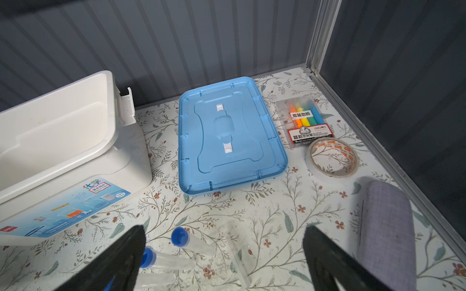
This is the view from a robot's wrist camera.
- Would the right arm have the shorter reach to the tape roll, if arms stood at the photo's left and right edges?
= yes
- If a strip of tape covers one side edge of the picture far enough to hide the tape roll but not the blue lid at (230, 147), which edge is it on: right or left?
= right
